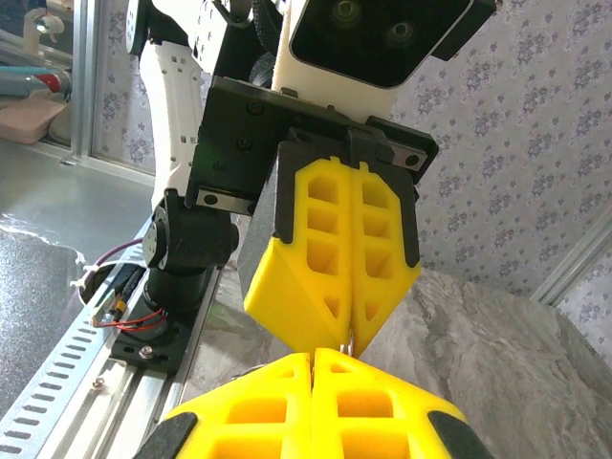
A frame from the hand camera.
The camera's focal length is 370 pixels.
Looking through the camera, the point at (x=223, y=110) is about 13.0 cm away.
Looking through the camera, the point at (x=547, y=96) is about 64.1 cm away.
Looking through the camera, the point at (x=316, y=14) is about 10.5 cm away.
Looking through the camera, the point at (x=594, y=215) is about 76.0 cm away.
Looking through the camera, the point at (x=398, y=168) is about 13.6 cm away.
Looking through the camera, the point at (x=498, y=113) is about 65.5 cm away.
